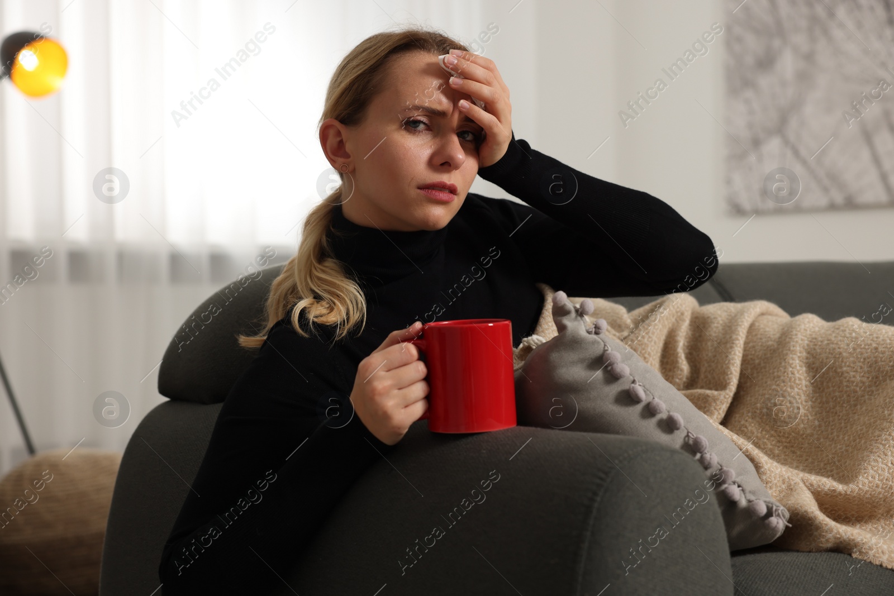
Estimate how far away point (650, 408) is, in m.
0.768
